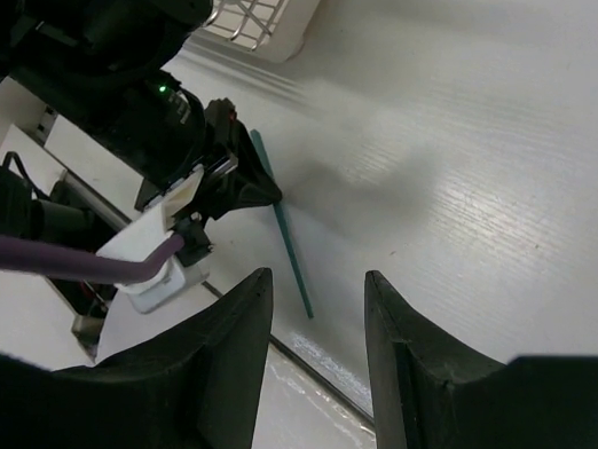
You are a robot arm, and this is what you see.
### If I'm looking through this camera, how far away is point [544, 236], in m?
Roughly 0.274 m.

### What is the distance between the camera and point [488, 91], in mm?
The camera is 312 mm from point [488, 91].

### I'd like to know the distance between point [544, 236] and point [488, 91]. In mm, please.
About 113 mm apart.

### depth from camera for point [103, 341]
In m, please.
Close to 0.500 m.

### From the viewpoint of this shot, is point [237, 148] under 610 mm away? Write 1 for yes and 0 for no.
1

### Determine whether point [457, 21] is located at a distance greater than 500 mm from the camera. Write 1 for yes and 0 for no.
0

